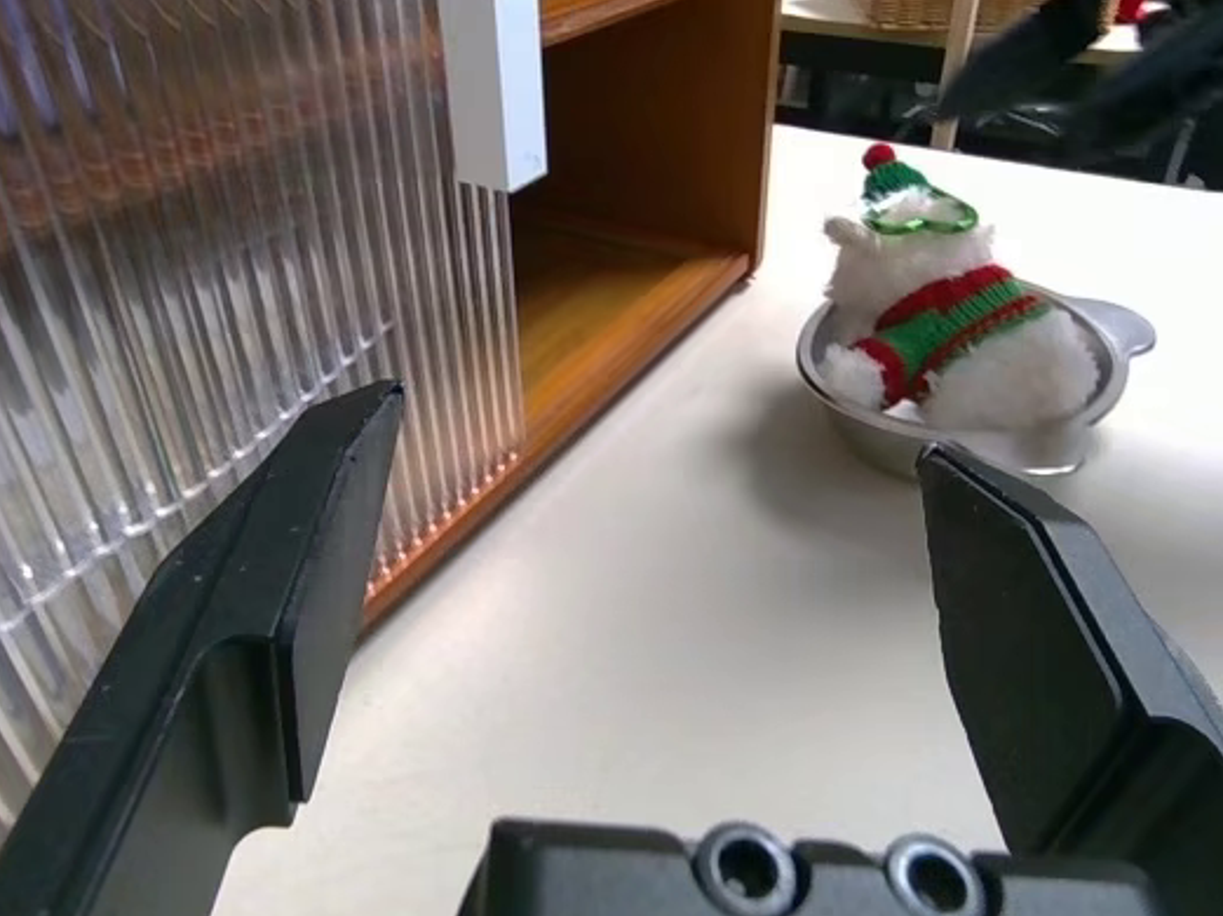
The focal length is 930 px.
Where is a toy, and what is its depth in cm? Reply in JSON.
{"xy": [954, 337], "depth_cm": 33.8}
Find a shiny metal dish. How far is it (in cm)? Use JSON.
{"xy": [886, 440], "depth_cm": 33.6}
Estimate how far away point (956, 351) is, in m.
0.34
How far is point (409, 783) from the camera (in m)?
0.26
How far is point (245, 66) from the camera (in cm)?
19.6
